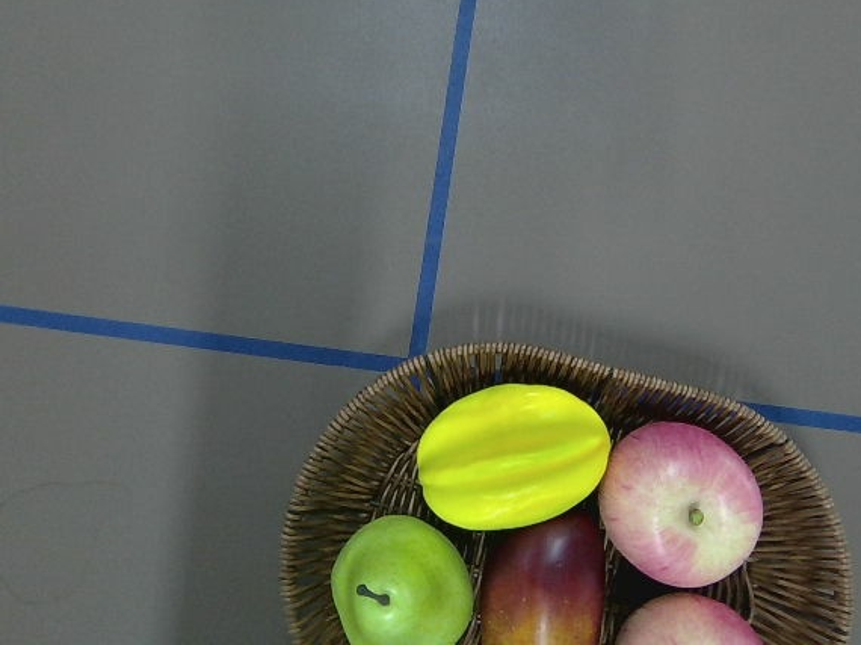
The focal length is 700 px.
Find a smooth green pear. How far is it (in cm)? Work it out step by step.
Pixel: (401, 577)
Opposite edges: (331, 580), (469, 580)
Size in the image = 469 − 331 = 138 px
Real size ≈ 7.1 cm
Depth = focal length × real size / size in the image = 700 × 7.1 / 138 = 36.0 cm
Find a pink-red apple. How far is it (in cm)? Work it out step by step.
Pixel: (680, 497)
Opposite edges: (611, 453), (748, 555)
Size in the image = √((748 − 611)² + (555 − 453)²) = 171 px
Real size ≈ 8.4 cm
Depth = focal length × real size / size in the image = 700 × 8.4 / 171 = 34.4 cm
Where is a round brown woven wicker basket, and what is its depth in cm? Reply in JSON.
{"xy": [790, 591], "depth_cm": 38.6}
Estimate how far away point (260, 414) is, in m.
0.417
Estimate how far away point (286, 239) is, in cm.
42.6
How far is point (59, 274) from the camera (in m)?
0.416
